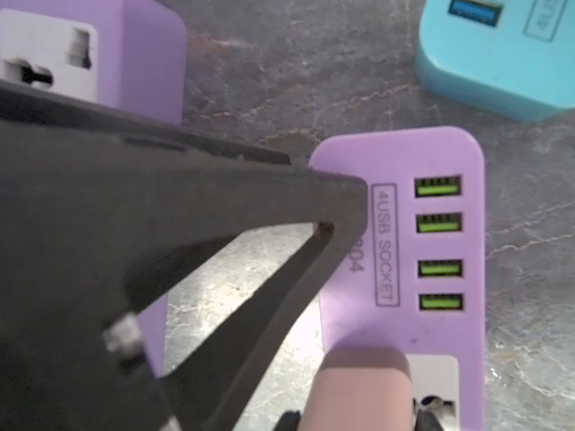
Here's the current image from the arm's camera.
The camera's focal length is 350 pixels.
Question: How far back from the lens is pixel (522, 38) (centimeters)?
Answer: approx. 8.0 centimeters

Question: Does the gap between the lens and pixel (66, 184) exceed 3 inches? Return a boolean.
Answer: false

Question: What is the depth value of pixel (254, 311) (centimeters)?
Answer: approx. 8.3 centimeters

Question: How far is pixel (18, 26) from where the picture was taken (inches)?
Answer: approx. 5.0 inches

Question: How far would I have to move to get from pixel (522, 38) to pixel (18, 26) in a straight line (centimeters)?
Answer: approx. 14.5 centimeters

